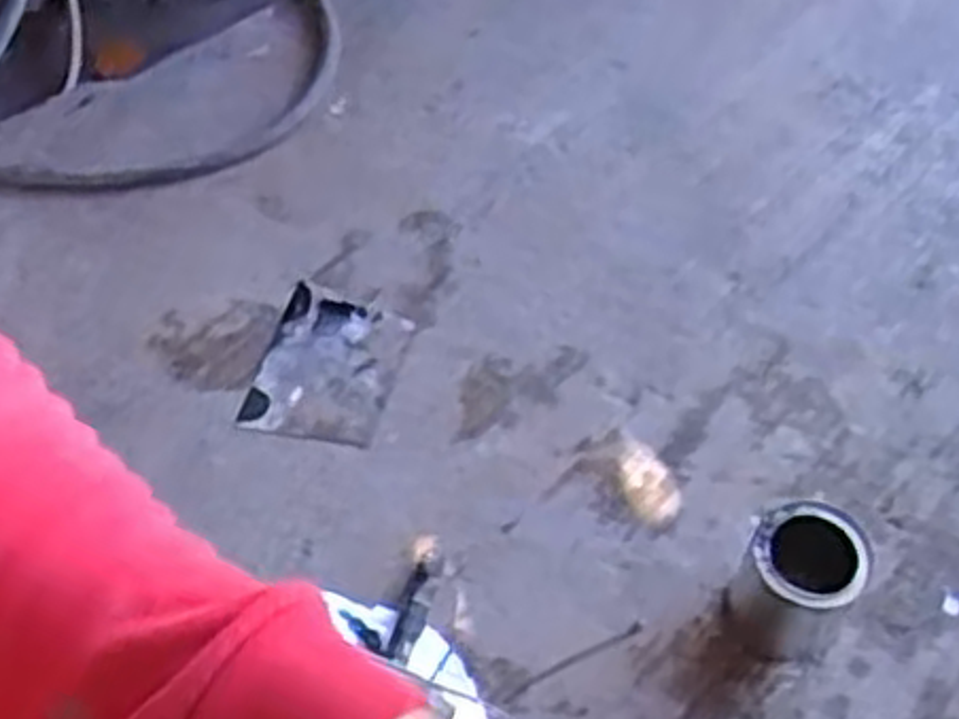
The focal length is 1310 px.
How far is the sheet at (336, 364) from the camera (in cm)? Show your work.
Edges: (322, 288), (264, 435)
Real size ≈ 10.5 cm
Size in pixels = √((322 − 264)² + (435 − 288)²) = 158 px
Depth = focal length × real size / size in pixels = 1310 × 10.5 / 158 = 87.1 cm
